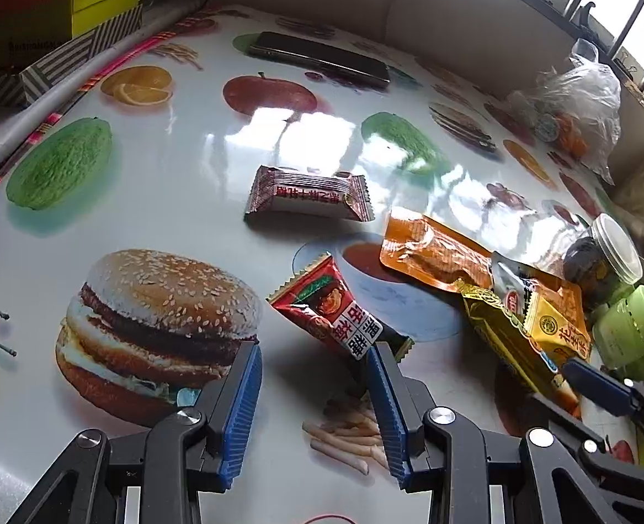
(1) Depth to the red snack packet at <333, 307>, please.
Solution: 5.6 inches
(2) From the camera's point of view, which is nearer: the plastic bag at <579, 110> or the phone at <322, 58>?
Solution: the phone
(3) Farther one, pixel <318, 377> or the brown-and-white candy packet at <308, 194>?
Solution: the brown-and-white candy packet at <308, 194>
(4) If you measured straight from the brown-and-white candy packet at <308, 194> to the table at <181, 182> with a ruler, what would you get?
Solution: 3.0 inches
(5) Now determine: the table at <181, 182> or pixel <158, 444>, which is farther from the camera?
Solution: the table at <181, 182>
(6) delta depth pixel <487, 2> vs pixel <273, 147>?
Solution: 7.1 inches
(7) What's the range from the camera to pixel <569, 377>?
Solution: 6.3 inches
